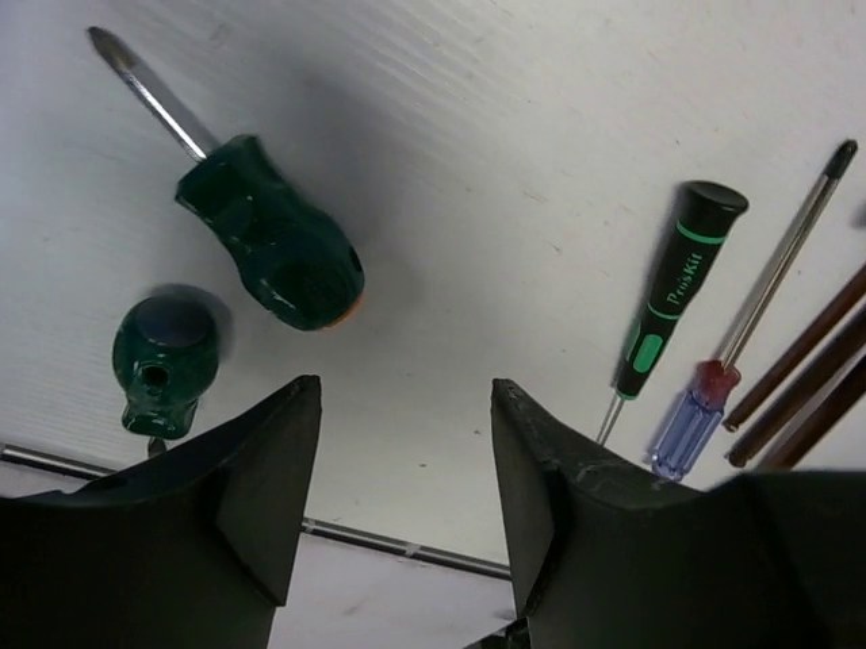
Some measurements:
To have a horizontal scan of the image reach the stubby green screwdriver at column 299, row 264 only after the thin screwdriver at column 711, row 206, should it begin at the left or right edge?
right

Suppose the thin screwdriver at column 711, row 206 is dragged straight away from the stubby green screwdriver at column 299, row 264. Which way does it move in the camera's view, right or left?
right

